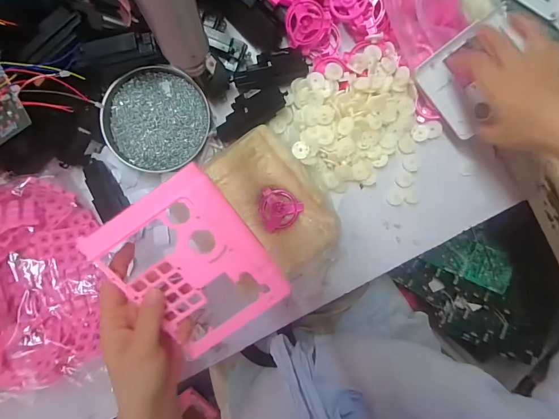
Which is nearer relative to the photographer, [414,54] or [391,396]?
[391,396]

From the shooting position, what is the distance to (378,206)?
0.452 metres

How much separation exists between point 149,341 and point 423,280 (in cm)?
56.0

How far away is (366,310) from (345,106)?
29.8cm

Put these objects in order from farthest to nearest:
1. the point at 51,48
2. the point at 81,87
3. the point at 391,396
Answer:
the point at 81,87 > the point at 51,48 > the point at 391,396

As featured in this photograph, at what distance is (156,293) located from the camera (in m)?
0.308

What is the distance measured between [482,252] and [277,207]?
42.3cm

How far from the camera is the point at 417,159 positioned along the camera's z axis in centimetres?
44.5

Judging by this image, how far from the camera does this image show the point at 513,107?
327 mm

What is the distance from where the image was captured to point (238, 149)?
1.379 feet

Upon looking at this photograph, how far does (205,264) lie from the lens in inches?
12.19

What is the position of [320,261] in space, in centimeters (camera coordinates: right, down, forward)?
(5.2, 6.6, 41.5)

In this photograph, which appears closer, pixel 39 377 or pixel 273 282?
pixel 273 282

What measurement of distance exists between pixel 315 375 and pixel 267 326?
0.130 m

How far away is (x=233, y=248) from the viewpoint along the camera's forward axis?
31.0 cm

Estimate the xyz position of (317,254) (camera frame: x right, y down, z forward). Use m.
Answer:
(0.048, 0.057, 0.412)

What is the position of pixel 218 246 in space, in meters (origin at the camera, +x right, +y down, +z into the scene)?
(-0.057, 0.035, 0.306)

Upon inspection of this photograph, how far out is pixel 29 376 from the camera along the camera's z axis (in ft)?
1.256

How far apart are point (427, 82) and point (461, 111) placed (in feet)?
0.198

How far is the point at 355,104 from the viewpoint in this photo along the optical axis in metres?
0.421

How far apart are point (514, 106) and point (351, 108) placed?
17.3cm

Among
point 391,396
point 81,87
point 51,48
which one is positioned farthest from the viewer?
point 81,87

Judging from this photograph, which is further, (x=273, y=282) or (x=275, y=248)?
(x=275, y=248)
